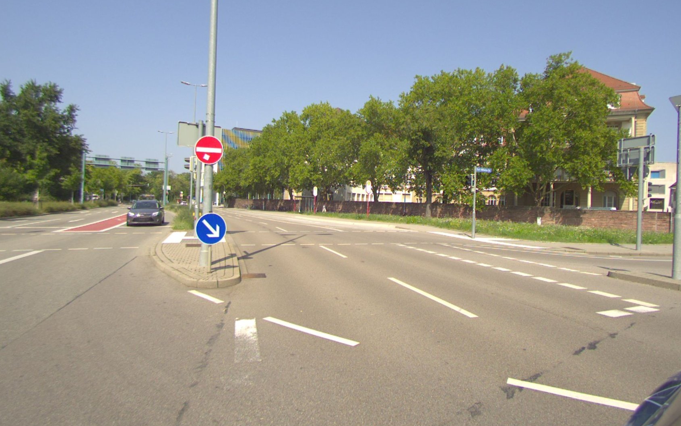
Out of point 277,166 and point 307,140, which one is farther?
point 277,166

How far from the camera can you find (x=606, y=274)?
887 centimetres

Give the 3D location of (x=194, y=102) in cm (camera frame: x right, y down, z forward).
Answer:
(-301, -219, 814)

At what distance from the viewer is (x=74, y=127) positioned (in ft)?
222

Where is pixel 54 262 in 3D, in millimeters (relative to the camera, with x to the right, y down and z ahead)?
(-6696, 1121, 9319)

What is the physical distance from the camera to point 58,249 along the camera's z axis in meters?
11.8

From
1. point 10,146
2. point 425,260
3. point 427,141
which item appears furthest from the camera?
point 10,146

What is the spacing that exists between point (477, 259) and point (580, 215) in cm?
4070

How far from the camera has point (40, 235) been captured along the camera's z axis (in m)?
15.9

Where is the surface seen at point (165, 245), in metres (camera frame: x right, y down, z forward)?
(-5.26, 0.92, 11.97)

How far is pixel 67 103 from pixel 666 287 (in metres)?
78.3

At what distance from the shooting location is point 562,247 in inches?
679

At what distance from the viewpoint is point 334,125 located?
64.1 meters

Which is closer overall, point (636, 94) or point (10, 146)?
point (636, 94)

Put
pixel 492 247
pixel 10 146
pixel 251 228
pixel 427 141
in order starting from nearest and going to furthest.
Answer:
1. pixel 492 247
2. pixel 251 228
3. pixel 427 141
4. pixel 10 146

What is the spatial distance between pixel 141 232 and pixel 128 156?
47352 mm

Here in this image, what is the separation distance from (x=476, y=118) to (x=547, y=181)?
1093 centimetres

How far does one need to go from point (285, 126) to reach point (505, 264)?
67329mm

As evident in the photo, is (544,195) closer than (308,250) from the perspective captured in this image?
No

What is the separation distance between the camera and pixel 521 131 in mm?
48645

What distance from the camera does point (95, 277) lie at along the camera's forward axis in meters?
7.65

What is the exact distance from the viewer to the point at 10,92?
196 feet

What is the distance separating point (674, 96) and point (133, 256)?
1318cm
